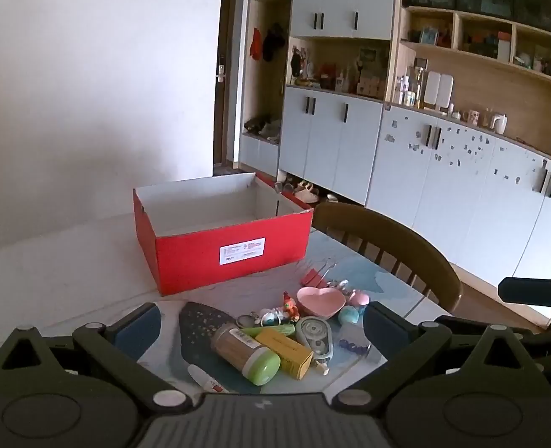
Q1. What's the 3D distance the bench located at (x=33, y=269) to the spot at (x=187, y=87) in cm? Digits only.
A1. 104

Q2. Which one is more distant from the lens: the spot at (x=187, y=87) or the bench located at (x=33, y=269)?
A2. spot at (x=187, y=87)

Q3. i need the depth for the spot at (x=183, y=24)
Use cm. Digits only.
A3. 109

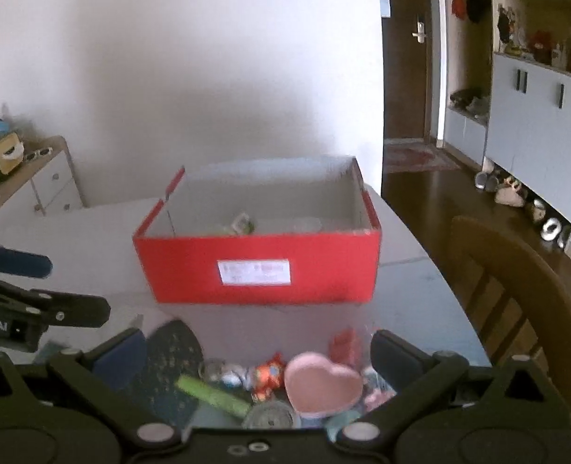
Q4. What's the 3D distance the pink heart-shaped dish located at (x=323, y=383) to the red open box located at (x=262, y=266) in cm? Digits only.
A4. 14

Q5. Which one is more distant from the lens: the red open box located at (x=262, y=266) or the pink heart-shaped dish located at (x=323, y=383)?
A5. red open box

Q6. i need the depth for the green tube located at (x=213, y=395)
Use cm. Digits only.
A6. 29

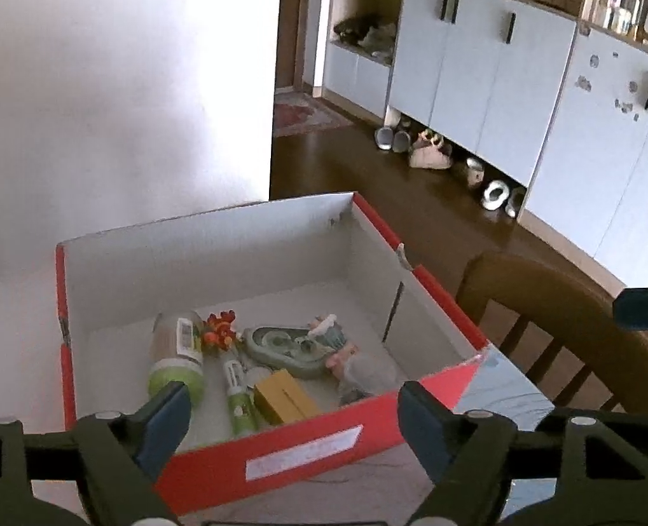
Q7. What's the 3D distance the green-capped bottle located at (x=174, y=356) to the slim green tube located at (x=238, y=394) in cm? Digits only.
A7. 6

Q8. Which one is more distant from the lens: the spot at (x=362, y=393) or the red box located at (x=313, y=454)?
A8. spot at (x=362, y=393)

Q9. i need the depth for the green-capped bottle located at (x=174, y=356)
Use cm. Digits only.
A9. 34

